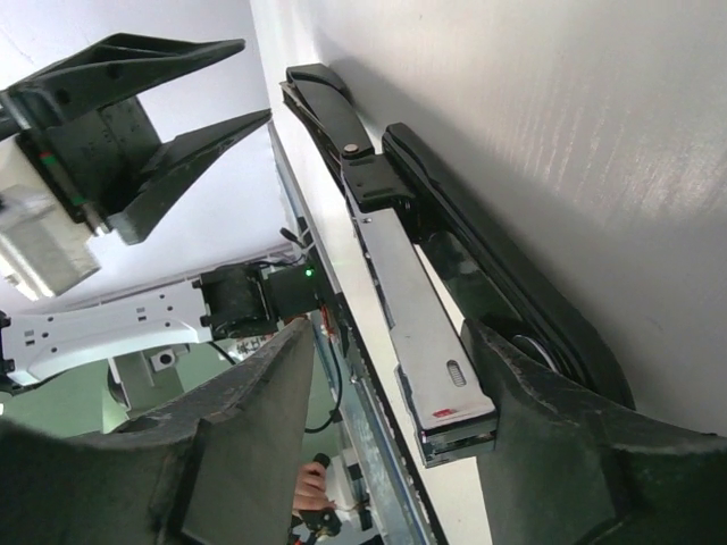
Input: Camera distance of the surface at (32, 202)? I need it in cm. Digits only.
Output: 21.1
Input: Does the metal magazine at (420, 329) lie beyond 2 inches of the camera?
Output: yes
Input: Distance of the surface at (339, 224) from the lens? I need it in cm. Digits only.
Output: 43.0
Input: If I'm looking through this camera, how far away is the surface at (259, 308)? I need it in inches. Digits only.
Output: 22.9
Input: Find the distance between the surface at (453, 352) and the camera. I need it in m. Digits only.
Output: 0.123
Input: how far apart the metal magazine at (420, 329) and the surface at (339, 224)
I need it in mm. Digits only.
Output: 307
